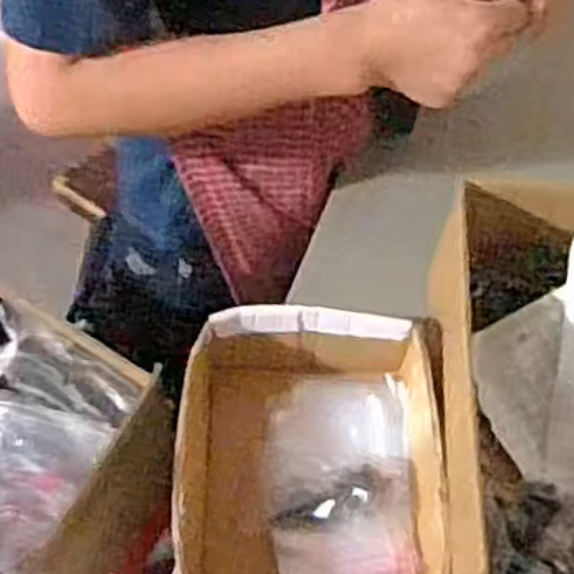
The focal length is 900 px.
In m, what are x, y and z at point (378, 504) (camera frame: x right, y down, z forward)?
(0.066, 0.156, 0.634)

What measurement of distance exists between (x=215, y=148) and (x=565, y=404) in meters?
0.36

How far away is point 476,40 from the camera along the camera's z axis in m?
0.65

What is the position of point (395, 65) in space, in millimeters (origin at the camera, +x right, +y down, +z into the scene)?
(77, -157, 661)

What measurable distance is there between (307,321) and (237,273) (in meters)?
0.20

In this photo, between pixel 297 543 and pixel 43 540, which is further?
pixel 43 540

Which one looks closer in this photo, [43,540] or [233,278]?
[43,540]

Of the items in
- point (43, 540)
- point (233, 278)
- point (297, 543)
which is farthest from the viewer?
point (233, 278)

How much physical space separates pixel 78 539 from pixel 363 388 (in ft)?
1.01

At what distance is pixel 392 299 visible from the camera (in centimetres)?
79.8

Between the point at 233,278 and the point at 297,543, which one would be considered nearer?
the point at 297,543

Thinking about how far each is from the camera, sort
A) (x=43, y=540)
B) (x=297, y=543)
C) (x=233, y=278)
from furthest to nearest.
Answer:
(x=233, y=278) → (x=43, y=540) → (x=297, y=543)

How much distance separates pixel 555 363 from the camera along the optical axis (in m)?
0.68

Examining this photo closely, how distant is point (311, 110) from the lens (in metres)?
0.78

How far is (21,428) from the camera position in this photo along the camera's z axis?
0.82 metres

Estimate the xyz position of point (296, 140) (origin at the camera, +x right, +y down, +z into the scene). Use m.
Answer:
(0.008, -0.125, 0.791)

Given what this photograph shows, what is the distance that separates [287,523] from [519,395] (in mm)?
208

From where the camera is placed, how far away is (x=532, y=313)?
2.236ft

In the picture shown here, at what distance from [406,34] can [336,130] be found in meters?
0.16

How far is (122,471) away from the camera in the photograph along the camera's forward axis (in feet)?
2.69

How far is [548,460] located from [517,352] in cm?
8.5

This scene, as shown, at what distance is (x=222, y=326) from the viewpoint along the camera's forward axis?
66.5 cm

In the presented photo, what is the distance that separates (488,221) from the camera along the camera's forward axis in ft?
2.34
